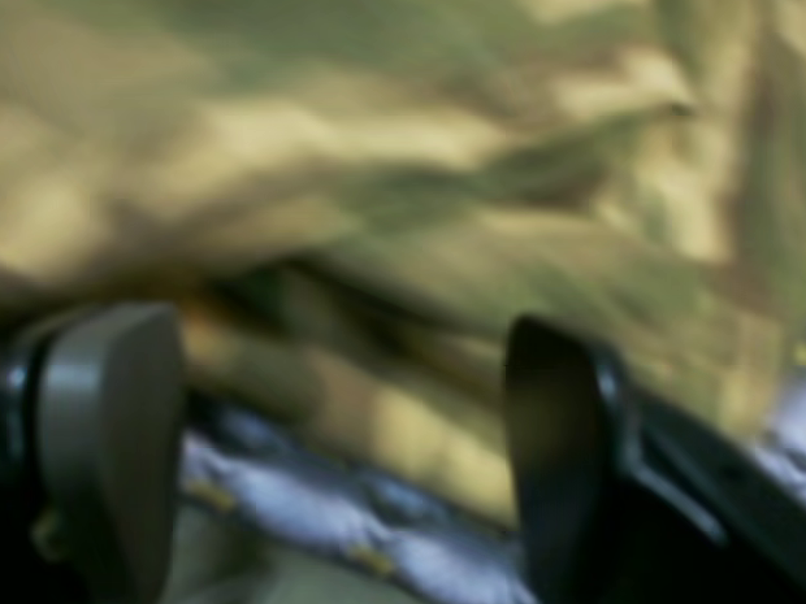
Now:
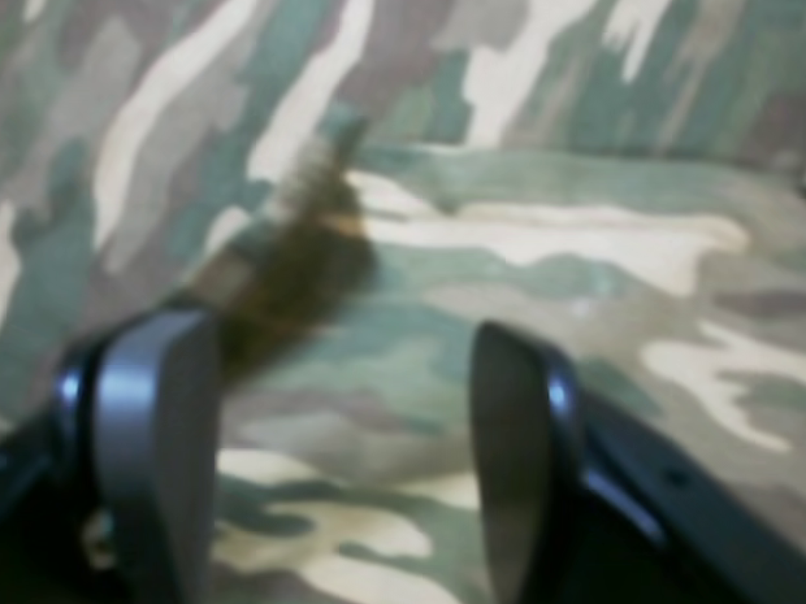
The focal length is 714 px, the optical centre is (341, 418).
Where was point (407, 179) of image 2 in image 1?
out of view
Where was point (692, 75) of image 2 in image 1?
out of view
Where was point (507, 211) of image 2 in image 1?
out of view
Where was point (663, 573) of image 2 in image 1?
on the gripper
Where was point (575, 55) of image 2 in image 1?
out of view
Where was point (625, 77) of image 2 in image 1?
out of view
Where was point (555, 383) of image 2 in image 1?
on the gripper
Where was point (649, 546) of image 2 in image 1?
on the gripper
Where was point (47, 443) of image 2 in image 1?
on the gripper
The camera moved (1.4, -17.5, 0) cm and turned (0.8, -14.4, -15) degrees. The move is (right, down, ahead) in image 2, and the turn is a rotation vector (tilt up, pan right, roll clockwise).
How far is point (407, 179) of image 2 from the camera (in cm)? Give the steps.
Same point in image 1: out of view, so can't triangulate
Depth by eye ≈ 17.0 cm
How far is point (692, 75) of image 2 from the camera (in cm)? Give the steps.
Same point in image 1: out of view, so can't triangulate
Depth by eye ≈ 16.8 cm
